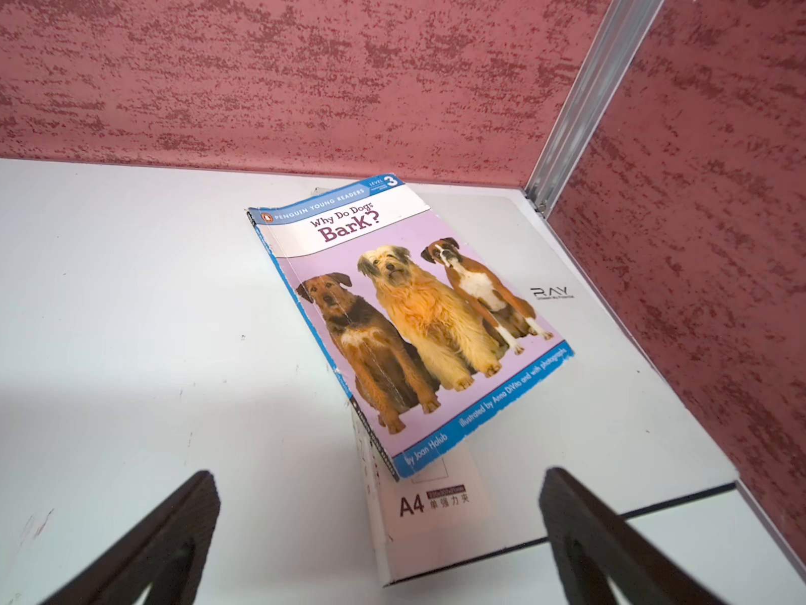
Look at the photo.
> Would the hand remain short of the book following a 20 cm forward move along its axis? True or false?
false
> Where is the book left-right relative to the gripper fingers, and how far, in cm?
right by 2.3
